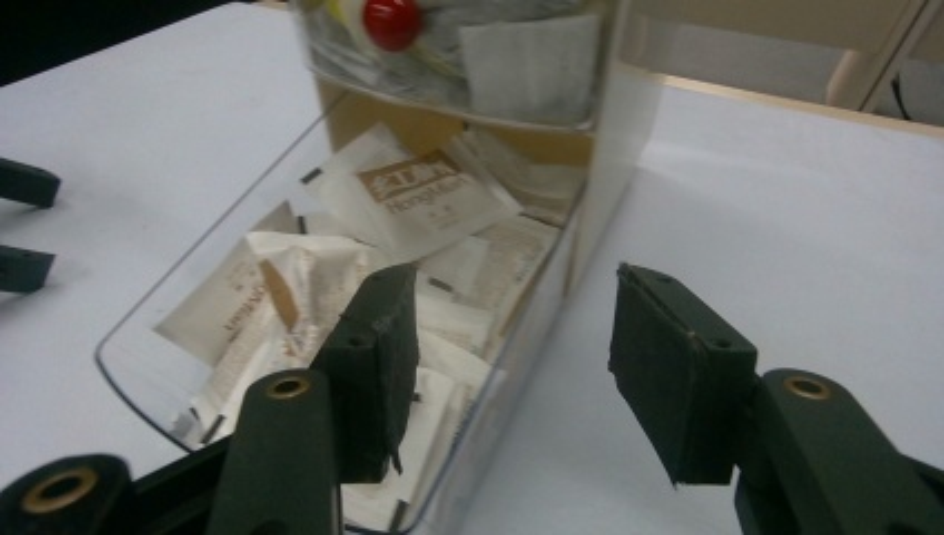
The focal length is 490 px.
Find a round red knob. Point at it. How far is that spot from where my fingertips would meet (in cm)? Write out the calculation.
Where the fingertips would meet: pixel (509, 295), depth ≈ 11.2 cm
Round red knob: pixel (397, 34), depth ≈ 13.9 cm
Forward = object depth - fingertip depth = 13.9 - 11.2 = 2.7 cm
Right of the fingertips ≈ -3.0 cm
Down from the fingertips ≈ -7.4 cm
Straight-line distance = √(forward² + right² + down²) = √(2.7² + (-3.0)² + (-7.4)²) = 8.4 cm
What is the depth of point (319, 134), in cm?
21.3
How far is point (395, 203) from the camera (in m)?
0.197
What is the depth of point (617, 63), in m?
0.144
